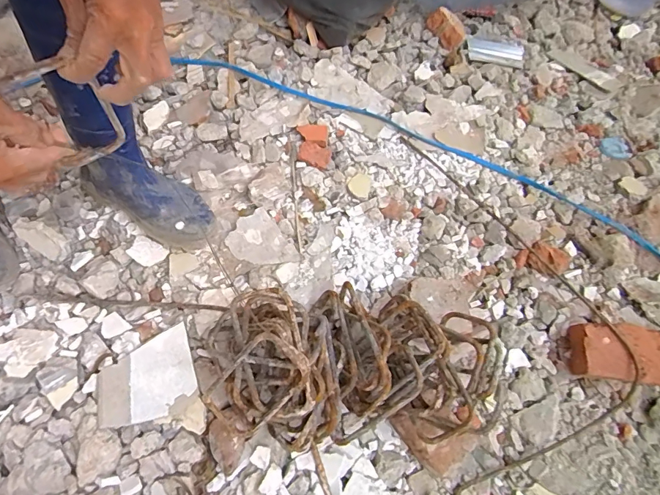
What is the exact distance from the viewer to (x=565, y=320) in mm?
707

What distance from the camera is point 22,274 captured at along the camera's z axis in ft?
2.088

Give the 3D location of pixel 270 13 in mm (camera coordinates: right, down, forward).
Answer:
(-145, -564, 1010)

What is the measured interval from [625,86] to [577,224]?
0.472 metres

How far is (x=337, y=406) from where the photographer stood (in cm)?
50.0

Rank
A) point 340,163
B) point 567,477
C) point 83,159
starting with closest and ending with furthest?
point 83,159 → point 567,477 → point 340,163

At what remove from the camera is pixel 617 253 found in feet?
2.460

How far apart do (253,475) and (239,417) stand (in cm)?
7.4

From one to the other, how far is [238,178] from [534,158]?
584mm

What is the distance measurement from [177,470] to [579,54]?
4.109 ft

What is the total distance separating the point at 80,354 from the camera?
23.05 inches

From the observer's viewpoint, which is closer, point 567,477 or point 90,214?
point 567,477

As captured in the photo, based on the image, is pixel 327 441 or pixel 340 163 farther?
pixel 340 163

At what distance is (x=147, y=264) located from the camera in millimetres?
675

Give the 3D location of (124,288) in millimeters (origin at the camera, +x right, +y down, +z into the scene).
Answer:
(-336, 66, 663)

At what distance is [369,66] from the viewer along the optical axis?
0.963 metres

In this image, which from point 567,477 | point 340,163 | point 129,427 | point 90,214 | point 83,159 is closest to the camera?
point 83,159

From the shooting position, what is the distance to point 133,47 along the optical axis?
1.089 feet

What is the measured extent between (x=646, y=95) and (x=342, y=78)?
69.4 centimetres

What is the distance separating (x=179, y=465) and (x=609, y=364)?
623 millimetres

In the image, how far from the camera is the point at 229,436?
557mm

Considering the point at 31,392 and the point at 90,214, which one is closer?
the point at 31,392

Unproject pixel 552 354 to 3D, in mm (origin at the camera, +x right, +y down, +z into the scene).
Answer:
(352, 170, 703)
